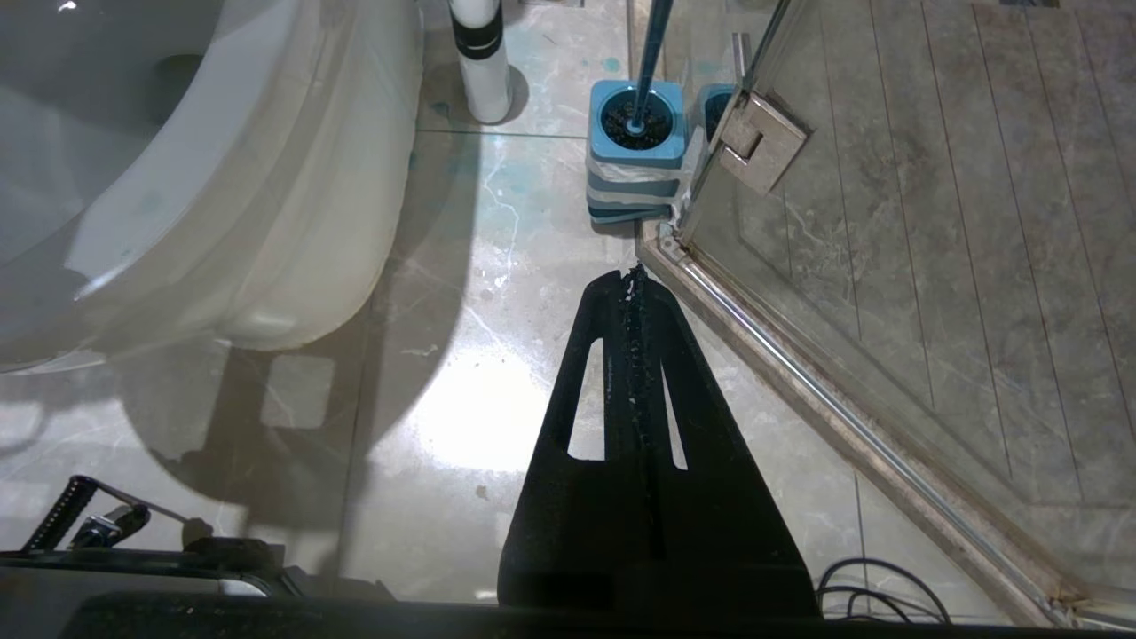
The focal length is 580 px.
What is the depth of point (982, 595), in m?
0.59
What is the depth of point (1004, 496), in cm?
54.4
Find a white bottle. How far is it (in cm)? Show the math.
Pixel: (483, 56)
Edges: (459, 63), (506, 56)
Size in pixels = √((506 − 459)² + (63 − 56)²) = 48 px
Real size ≈ 5.5 cm
Distance from the camera = focal length × real size ÷ size in pixels = 580 × 5.5 ÷ 48 = 66.5 cm
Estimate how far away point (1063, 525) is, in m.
0.51
